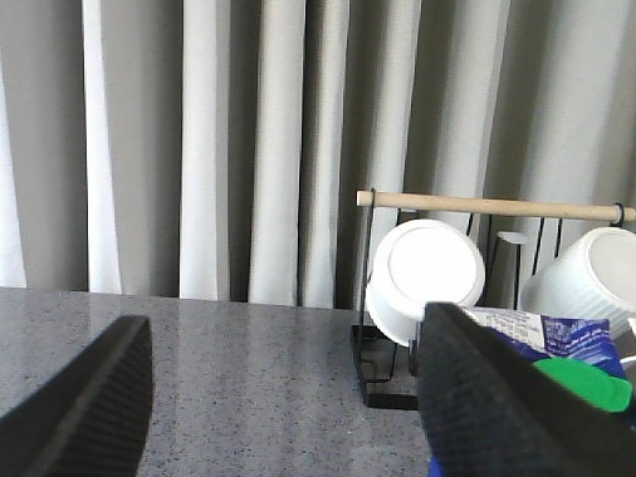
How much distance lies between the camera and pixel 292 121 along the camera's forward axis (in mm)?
667

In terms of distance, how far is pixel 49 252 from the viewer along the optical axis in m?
0.73

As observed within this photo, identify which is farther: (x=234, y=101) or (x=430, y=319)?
(x=234, y=101)

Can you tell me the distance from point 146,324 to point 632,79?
686 mm

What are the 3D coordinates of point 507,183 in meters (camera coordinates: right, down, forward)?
(0.216, -0.063, 0.710)

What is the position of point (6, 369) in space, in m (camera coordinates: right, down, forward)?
(-0.286, 0.120, 0.573)

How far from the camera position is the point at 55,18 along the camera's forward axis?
659 millimetres

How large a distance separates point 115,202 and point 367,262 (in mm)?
291

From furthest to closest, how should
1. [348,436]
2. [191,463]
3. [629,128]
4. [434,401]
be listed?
[629,128] → [348,436] → [191,463] → [434,401]

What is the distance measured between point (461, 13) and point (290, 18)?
178mm

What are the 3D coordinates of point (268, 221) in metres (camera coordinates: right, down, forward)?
(-0.057, -0.020, 0.709)

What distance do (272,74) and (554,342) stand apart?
0.47 metres

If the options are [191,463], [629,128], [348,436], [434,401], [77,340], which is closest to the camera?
[434,401]

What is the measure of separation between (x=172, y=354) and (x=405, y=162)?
32.2cm

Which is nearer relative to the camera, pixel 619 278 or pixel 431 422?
pixel 431 422

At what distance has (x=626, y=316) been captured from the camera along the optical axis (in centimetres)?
48.4

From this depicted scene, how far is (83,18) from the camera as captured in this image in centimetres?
62.7

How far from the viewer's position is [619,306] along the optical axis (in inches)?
18.84

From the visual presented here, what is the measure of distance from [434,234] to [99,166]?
38.6 centimetres

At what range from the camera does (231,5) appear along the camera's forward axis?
64.5cm

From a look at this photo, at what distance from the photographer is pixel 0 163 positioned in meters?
0.68

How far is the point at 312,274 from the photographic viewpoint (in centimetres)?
73.3

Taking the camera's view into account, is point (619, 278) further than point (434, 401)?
Yes
